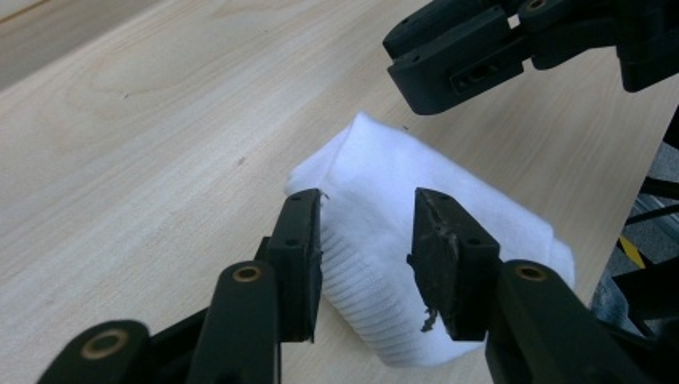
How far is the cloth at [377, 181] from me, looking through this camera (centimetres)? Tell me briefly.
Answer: The cloth at [377, 181] lies at roughly 13.4 centimetres from the camera.
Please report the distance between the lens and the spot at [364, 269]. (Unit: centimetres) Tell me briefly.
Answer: The depth of the spot at [364, 269] is 13.4 centimetres.
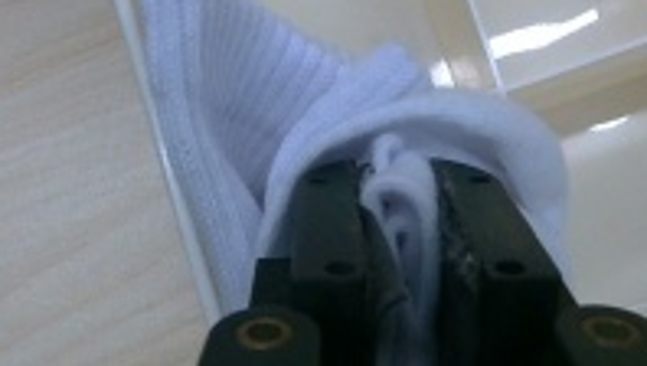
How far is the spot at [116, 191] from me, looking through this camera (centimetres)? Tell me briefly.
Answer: The spot at [116, 191] lies at roughly 19.3 centimetres from the camera.
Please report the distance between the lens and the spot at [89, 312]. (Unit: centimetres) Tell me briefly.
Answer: The depth of the spot at [89, 312] is 19.2 centimetres.
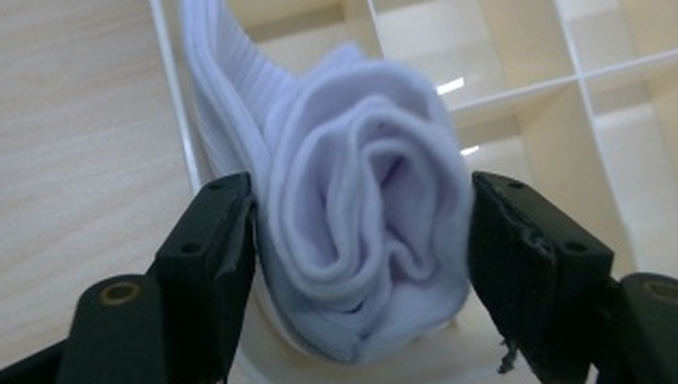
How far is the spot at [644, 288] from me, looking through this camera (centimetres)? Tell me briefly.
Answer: The spot at [644, 288] lies at roughly 6.8 centimetres from the camera.
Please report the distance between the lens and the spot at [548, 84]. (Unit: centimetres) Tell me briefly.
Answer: The depth of the spot at [548, 84] is 14.8 centimetres.
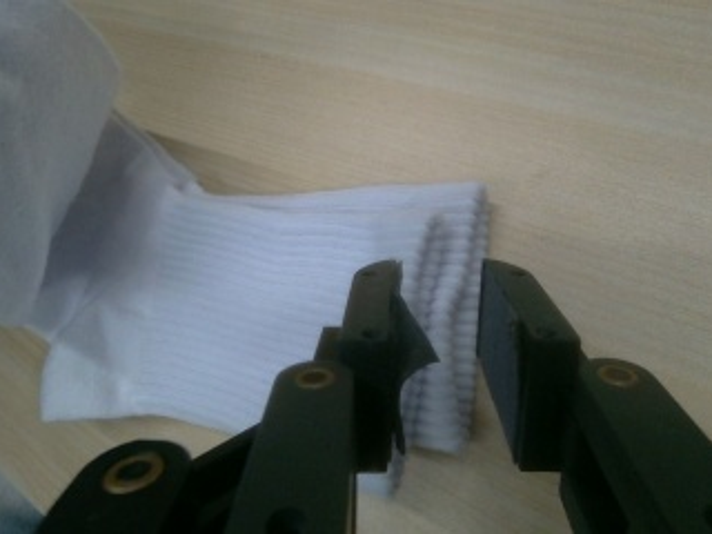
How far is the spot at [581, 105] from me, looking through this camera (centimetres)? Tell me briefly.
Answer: The spot at [581, 105] lies at roughly 12.7 centimetres from the camera.
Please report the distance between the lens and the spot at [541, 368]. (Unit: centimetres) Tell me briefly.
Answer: The depth of the spot at [541, 368] is 6.5 centimetres.
